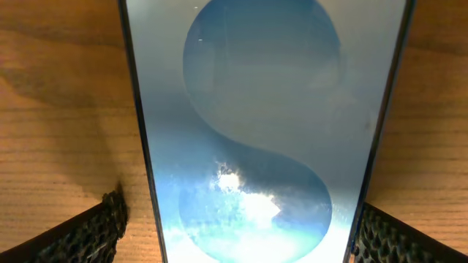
The phone, left or right of the fingertips, and how much? 9 millimeters to the right.
To point directly at the phone, which way does the arm need to shift in the wrist camera view, upward or downward? Up.
